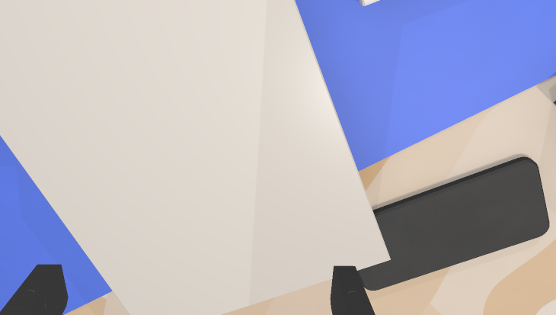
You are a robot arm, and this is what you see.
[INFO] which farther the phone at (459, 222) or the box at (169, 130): the phone
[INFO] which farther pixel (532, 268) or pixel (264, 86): pixel (532, 268)
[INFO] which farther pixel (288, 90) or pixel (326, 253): pixel (326, 253)
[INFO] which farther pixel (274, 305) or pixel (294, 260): pixel (274, 305)
